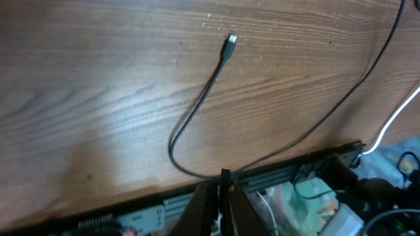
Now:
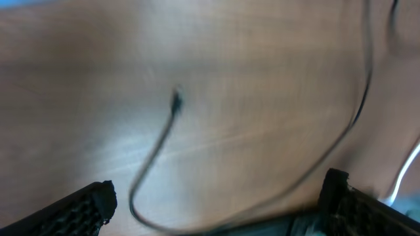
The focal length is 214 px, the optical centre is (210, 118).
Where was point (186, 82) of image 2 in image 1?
[237, 29]
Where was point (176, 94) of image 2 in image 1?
[227, 40]
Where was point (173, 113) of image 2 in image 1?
[221, 59]
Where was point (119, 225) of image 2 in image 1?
[156, 171]
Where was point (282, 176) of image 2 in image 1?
[297, 127]
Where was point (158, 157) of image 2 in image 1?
[200, 105]
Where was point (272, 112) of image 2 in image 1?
[303, 65]
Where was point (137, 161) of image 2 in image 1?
[181, 108]
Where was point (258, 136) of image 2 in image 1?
[287, 88]
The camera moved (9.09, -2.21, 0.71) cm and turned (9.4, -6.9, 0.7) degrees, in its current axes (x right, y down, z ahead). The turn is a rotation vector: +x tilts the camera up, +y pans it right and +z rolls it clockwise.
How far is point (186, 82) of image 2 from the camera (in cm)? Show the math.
Match in image 1: (237, 29)
Lens distortion: small
Corrected for the turn = (237, 29) rotated by (-9.4, 6.9, -0.7) degrees = (261, 66)
Parallax in x = 261 - 186 = 75 px
Pixels from centre = 261 - 210 = 51 px
Depth = (focal length * move right - pixels from centre * move ahead) / parallax = (214 * 9.09 - 51 * 0.71) / 75 = (1945.26 - 36.21) / 75 = 1909.05 / 75 = 25.5 cm
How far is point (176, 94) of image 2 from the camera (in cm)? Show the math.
Match in image 1: (227, 40)
Lens distortion: small
Corrected for the turn = (227, 40) rotated by (-9.4, 6.9, -0.7) degrees = (251, 77)
Parallax in x = 251 - 176 = 75 px
Pixels from centre = 251 - 210 = 41 px
Depth = (focal length * move right - pixels from centre * move ahead) / parallax = (214 * 9.09 - 41 * 0.71) / 75 = (1945.26 - 29.11) / 75 = 1916.15 / 75 = 25.5 cm
